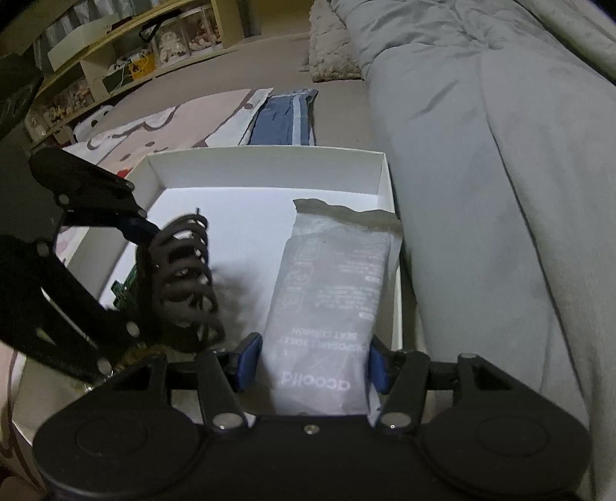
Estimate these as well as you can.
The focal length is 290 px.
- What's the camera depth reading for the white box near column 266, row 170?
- 28.1 cm
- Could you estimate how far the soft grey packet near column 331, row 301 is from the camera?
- 13.3 cm
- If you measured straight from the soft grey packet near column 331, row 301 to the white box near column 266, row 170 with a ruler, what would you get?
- 19.7 cm
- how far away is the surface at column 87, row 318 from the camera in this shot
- 9.9 cm
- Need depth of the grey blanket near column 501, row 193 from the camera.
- 14.4 cm
